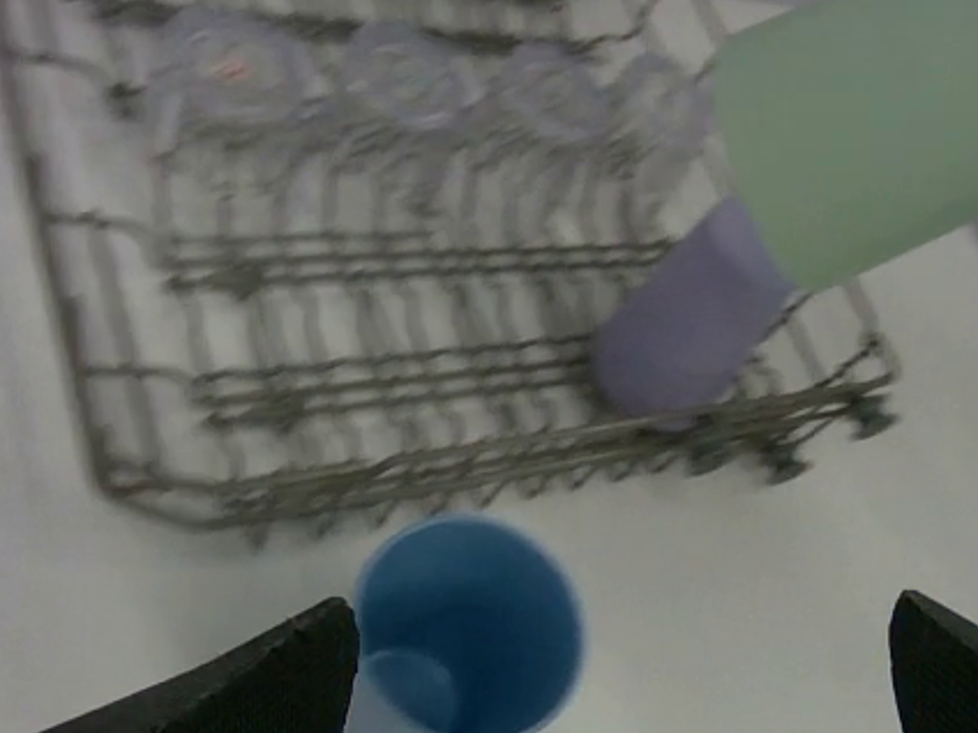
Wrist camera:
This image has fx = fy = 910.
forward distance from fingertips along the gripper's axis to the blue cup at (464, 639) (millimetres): 132
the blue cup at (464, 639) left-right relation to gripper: left
